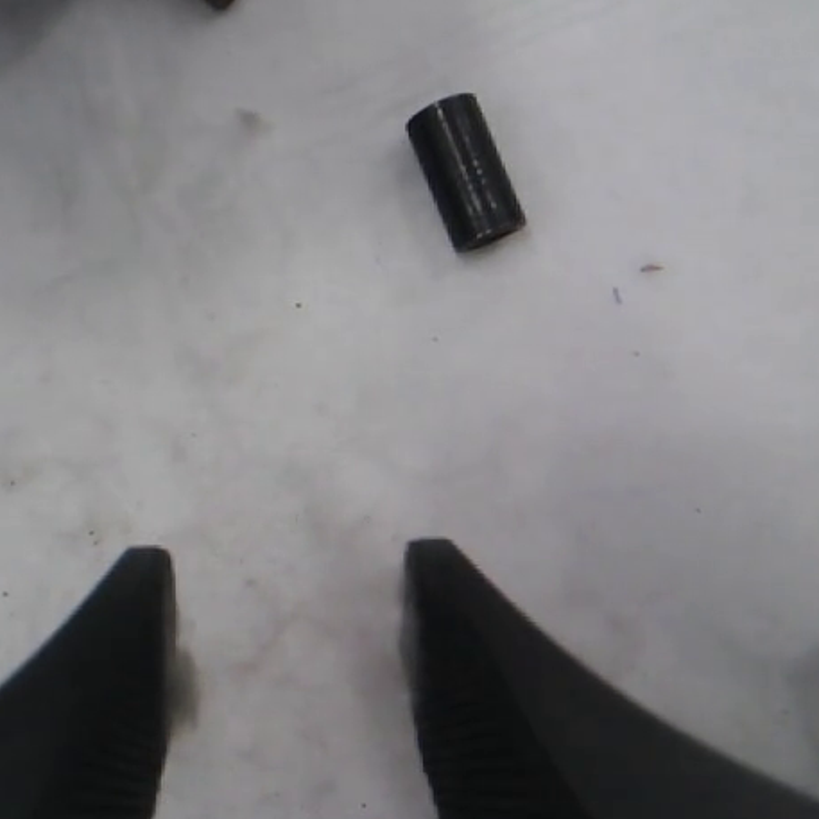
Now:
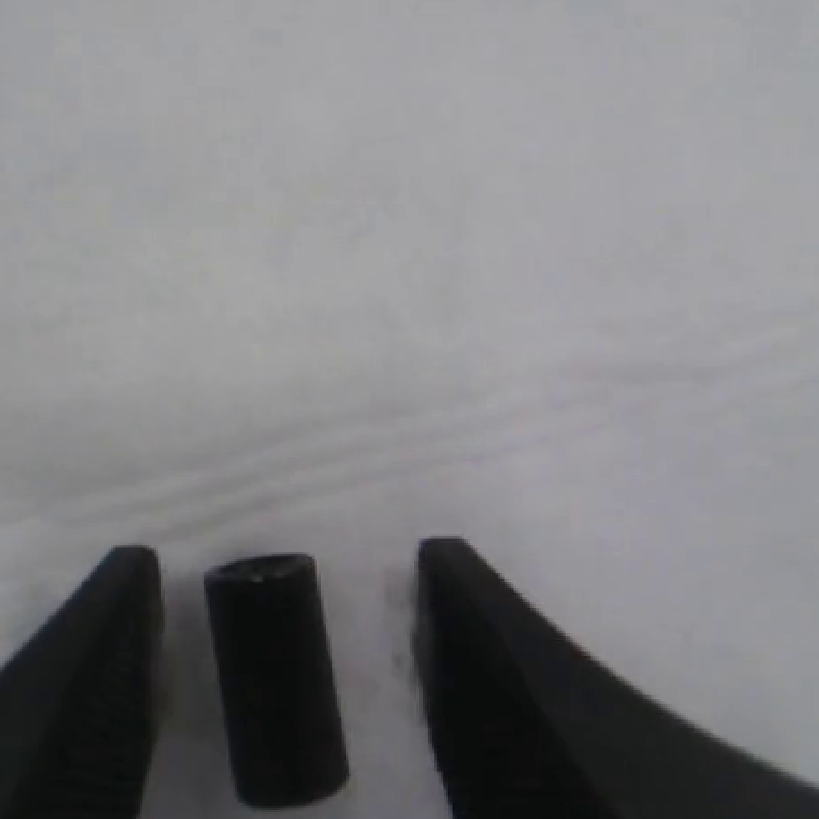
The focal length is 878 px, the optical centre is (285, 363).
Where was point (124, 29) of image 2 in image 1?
out of view
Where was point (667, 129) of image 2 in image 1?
out of view
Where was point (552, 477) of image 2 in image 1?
[652, 10]
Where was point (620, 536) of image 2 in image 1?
[715, 39]
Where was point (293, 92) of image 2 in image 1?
out of view
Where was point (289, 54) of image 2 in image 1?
out of view
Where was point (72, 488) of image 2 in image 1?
[314, 94]
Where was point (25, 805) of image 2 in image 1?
on the gripper
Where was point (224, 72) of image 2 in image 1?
out of view
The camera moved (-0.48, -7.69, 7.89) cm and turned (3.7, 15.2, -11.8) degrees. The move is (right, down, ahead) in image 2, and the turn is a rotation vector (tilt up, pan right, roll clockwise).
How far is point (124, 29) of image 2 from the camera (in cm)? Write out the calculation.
Match in image 1: out of view, so can't triangulate
Estimated depth ≈ 15.3 cm
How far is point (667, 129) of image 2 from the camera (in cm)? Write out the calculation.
Match in image 1: out of view, so can't triangulate
Estimated depth ≈ 16.9 cm
